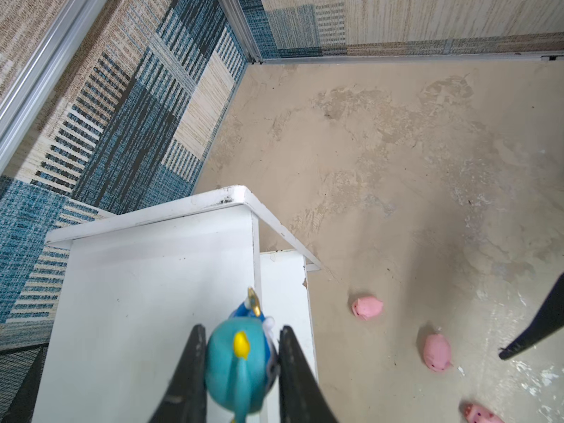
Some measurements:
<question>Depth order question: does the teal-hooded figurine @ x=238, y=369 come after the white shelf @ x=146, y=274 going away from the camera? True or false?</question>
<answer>False.</answer>
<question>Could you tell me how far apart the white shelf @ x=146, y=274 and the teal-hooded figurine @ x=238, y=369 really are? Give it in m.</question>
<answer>From the white shelf @ x=146, y=274 to the teal-hooded figurine @ x=238, y=369 it is 0.141 m.</answer>
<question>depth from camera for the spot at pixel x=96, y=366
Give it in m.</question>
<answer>Relative to the camera, the spot at pixel x=96, y=366 sits at a depth of 0.165 m.</answer>
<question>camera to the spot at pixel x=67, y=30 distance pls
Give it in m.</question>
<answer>The spot at pixel x=67, y=30 sits 0.282 m from the camera.</answer>
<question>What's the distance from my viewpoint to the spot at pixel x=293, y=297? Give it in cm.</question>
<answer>The spot at pixel x=293, y=297 sits 31.0 cm from the camera.</answer>
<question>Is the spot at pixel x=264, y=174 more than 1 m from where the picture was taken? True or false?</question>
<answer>False.</answer>
